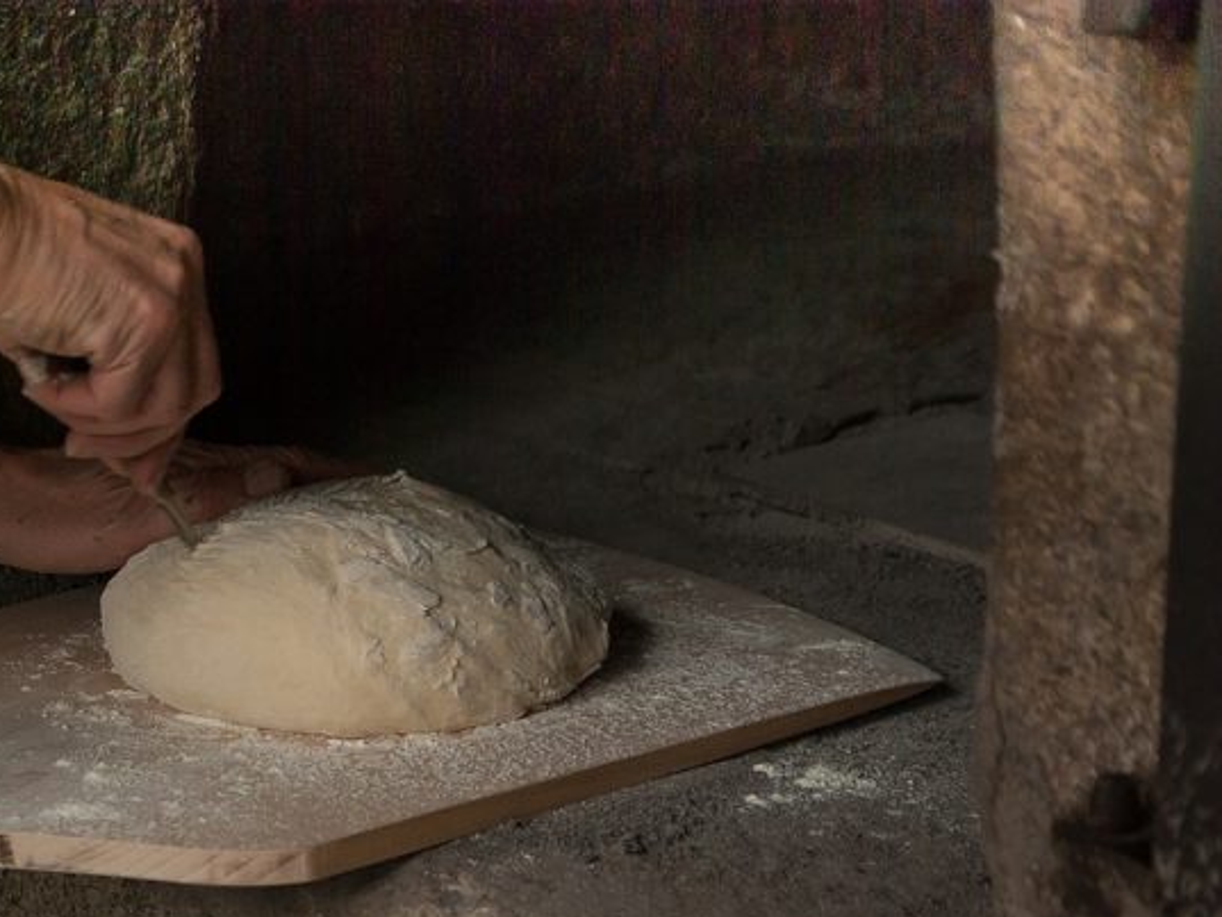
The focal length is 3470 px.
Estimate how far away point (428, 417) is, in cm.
210.5
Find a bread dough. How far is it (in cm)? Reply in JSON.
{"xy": [356, 615], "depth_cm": 157.4}
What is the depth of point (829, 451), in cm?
210.8
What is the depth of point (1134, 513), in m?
1.234
